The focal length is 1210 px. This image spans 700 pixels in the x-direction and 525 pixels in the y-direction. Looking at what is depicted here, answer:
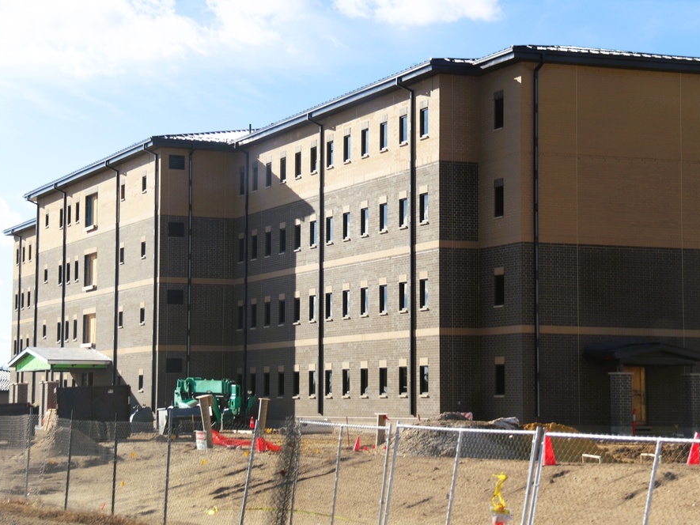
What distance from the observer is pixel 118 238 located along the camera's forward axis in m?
68.8

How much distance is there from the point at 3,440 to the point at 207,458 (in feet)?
49.3

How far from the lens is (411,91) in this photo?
163 feet

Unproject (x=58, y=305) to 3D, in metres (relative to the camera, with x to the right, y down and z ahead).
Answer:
(-18.81, 2.79, 78.28)

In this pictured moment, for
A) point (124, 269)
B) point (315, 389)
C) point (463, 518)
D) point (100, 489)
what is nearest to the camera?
point (463, 518)

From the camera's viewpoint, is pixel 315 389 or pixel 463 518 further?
pixel 315 389

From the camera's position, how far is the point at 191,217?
64264 mm

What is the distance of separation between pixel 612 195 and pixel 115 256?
3252 cm

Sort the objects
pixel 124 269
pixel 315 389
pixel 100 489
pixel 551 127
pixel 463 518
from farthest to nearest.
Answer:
pixel 124 269
pixel 315 389
pixel 551 127
pixel 100 489
pixel 463 518

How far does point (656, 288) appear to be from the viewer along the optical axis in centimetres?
4723

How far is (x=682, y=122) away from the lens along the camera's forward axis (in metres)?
47.5

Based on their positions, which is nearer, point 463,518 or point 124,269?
point 463,518

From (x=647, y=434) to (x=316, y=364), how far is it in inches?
649

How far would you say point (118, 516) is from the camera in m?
23.8

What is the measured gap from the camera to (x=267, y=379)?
200 ft

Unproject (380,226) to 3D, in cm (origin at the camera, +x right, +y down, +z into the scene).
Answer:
(133, -155, 5206)

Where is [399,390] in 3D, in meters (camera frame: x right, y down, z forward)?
(2.05, 5.29, 49.87)

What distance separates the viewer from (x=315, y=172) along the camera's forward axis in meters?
56.9

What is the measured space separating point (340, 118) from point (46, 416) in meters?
19.2

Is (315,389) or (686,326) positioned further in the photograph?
(315,389)

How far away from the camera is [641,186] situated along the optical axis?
154 ft

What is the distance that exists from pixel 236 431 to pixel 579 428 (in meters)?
14.0

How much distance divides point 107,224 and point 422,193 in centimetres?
2747
